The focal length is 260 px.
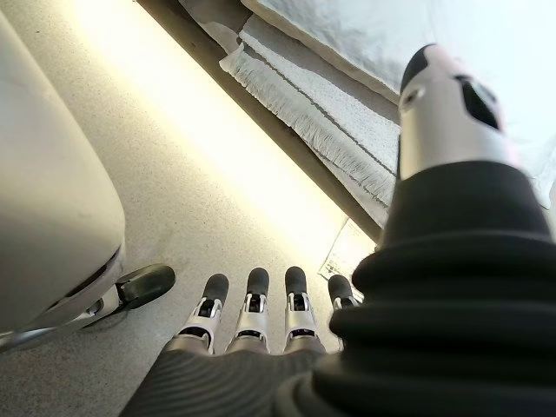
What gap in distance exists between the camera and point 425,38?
0.426 metres

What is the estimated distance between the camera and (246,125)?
0.683 m

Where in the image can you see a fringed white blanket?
[321,131]

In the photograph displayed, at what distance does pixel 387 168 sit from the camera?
52.0cm

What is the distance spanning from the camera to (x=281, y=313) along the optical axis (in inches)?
25.12
